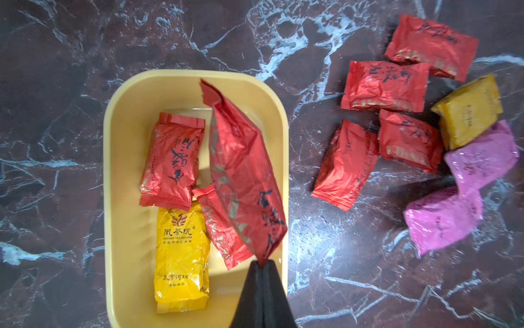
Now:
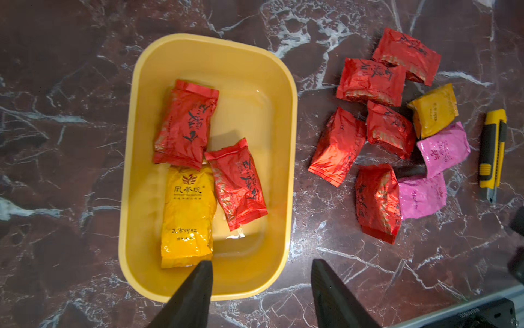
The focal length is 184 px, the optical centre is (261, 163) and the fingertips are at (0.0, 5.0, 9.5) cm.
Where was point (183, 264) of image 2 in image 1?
[178, 308]
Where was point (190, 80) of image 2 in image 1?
[174, 110]
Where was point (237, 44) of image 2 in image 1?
[213, 73]
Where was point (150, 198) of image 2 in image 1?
[142, 240]
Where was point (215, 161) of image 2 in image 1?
[205, 197]
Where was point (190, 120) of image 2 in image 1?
[174, 158]
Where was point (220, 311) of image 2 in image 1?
out of view
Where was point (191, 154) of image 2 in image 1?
[178, 194]
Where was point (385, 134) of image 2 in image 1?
[403, 149]
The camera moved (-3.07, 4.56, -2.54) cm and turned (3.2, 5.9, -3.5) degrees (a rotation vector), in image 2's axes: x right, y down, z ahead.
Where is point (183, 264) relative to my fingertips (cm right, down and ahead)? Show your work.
Match in image 1: (178, 308)
Lens distortion: small
Corrected for the turn = (178, 308) rotated by (-3.2, -5.9, 3.5) degrees = (139, 328)
Parallax in y = 328 - 264 = 64 px
Pixels from centre = 328 - 163 = 165 px
Depth = (focal length * move down - pixels from centre * move ahead) / parallax = (184 * 4.56 - 165 * (-2.54)) / 64 = (839.04 - (-419.1)) / 64 = 1258.14 / 64 = 19.7 cm
Right of the camera ~ -8.4 cm
Down from the camera ~ 10.1 cm
From the fingertips = (right, down, depth) - fingertips = (-8.4, 10.1, 19.7) - (0.0, 5.0, 9.5) = (-8.4, 5.1, 10.2) cm
Would the fingertips close on that exact spot? no
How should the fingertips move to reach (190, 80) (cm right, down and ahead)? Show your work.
Match in image 1: (174, 110)
Lens distortion: small
Corrected for the turn = (174, 110) rotated by (-3.2, -5.9, 3.5) degrees = (154, 112)
Parallax in x = 154 - 190 = -36 px
Pixels from centre = 154 - 261 = -107 px
Depth = (focal length * move right - pixels from centre * move ahead) / parallax = (184 * (-3.07) - (-107) * (-2.54)) / (-36) = (-564.88 - 271.78) / (-36) = -836.66 / (-36) = 23.2 cm
Right of the camera ~ -9.0 cm
Down from the camera ~ -9.9 cm
From the fingertips = (right, down, depth) - fingertips = (-9.0, -9.9, 23.2) - (0.0, 5.0, 9.5) = (-9.0, -14.9, 13.7) cm
Would the fingertips close on that exact spot? no
